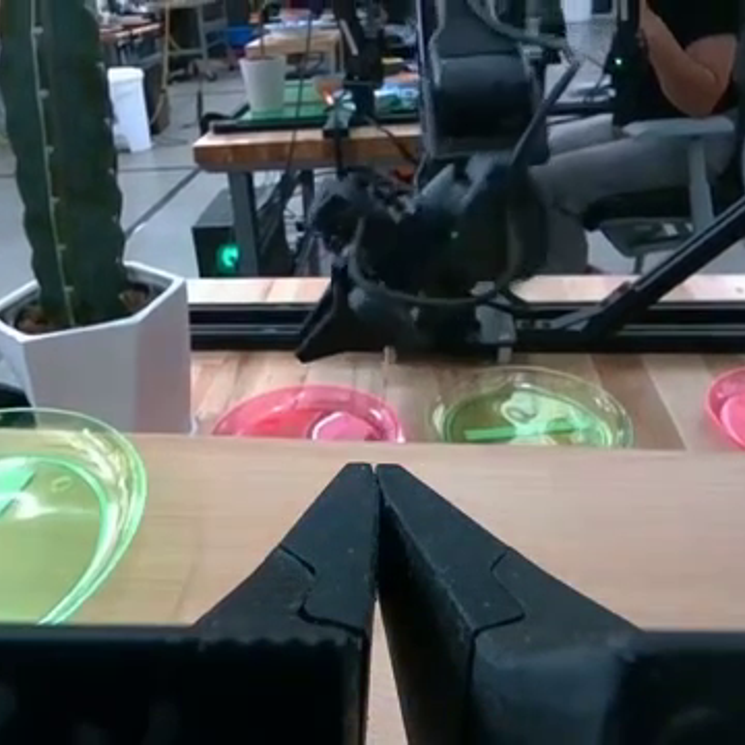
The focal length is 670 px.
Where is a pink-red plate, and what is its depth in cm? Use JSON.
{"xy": [307, 412], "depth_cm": 60.4}
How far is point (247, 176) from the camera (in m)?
1.787
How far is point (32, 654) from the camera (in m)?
0.034
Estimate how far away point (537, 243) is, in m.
0.434
